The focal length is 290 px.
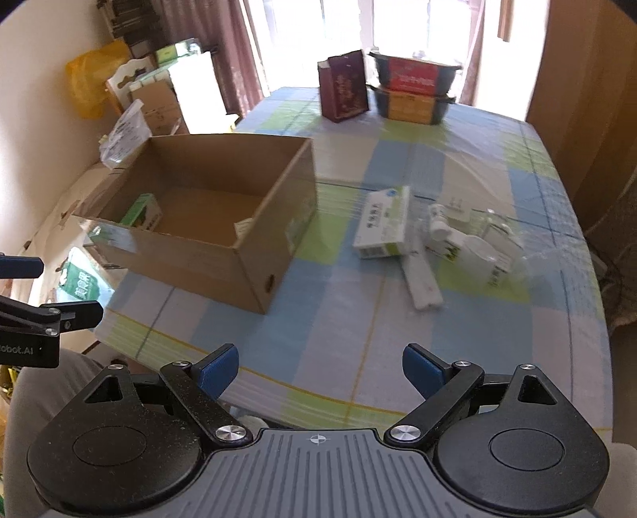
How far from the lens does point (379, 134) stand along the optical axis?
1.956 feet

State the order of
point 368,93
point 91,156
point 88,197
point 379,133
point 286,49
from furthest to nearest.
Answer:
point 286,49 → point 91,156 → point 368,93 → point 379,133 → point 88,197

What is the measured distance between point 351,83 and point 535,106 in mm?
552

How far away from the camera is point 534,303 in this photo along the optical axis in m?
0.344

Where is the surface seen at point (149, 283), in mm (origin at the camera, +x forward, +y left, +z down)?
(418, 266, 10)

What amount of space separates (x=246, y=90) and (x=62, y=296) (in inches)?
61.13

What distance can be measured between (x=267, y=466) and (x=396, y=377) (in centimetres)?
29.5

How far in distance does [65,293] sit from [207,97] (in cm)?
120.6

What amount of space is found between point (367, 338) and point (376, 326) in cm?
2.1

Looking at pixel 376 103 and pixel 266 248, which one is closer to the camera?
pixel 266 248

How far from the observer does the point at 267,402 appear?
313 mm

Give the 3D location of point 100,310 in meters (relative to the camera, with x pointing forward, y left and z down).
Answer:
(0.163, 0.148, 0.023)

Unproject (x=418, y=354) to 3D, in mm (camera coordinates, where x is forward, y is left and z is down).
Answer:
(120, -43, 33)

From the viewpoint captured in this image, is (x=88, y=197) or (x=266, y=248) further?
(x=88, y=197)

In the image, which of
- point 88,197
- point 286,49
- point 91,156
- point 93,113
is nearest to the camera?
point 88,197

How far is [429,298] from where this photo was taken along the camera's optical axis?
1.170 feet

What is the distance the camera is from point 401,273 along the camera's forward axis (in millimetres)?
394

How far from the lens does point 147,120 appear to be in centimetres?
106.3

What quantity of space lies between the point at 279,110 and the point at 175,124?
0.693m

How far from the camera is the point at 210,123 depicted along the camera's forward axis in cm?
129.0

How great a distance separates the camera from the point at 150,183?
1.624 ft

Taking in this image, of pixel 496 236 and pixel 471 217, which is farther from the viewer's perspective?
pixel 471 217

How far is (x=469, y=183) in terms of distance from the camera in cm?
48.9
